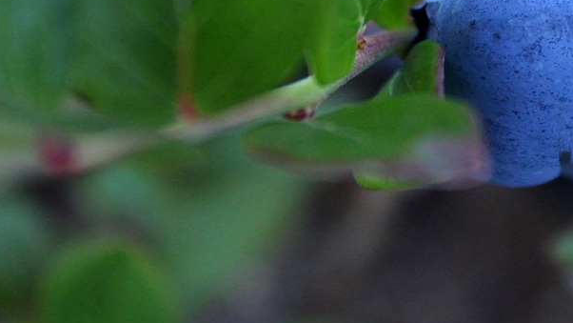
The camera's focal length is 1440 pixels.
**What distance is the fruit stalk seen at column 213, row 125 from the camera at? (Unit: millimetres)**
Roughly 86 millimetres from the viewpoint.

